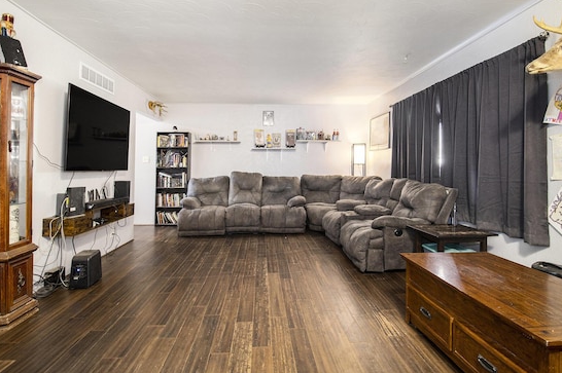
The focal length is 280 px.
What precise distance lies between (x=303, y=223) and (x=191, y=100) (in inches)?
131

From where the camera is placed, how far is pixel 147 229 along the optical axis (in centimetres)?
532

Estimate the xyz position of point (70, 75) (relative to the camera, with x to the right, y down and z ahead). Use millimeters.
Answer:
(-2262, -1199, 3016)

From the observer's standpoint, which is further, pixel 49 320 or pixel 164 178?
pixel 164 178

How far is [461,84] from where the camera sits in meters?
2.97

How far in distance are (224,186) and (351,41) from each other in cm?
344

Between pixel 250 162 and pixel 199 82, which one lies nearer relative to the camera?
pixel 199 82

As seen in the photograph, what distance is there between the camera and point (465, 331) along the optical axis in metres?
1.42

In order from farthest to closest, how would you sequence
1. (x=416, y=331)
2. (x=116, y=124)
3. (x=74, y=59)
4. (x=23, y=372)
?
(x=116, y=124) → (x=74, y=59) → (x=416, y=331) → (x=23, y=372)

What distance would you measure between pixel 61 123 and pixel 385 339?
11.5ft

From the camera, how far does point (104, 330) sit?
1.97m

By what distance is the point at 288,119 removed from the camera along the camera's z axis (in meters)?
5.98

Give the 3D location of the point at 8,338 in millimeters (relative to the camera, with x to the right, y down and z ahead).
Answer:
(-1783, 995, 1871)

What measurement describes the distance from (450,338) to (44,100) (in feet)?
12.3

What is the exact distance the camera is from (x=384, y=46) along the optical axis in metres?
3.09

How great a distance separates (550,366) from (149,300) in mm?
2527

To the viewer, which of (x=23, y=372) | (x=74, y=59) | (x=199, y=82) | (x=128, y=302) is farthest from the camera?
(x=199, y=82)

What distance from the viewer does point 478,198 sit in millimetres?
2705

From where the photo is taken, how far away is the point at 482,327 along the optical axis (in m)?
1.32

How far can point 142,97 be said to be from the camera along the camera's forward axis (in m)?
4.85

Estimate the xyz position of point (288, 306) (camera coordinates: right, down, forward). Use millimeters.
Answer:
(63, 972, 2291)

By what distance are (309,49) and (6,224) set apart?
10.3 feet

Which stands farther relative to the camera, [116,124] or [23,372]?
[116,124]
